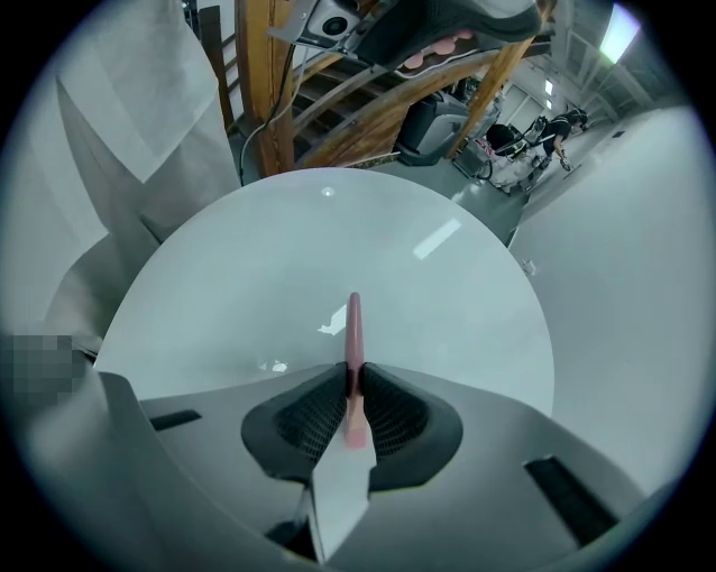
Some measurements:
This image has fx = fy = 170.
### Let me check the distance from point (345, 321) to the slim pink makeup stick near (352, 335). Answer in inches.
Approximately 0.5 in

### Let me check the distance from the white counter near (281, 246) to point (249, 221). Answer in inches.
Approximately 1.6 in

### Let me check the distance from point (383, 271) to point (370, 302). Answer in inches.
Approximately 1.1 in

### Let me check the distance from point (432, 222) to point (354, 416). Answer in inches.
Approximately 7.5 in

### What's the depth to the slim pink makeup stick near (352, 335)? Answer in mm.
Approximately 118 mm

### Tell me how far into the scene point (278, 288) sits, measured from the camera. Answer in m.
Approximately 0.115 m

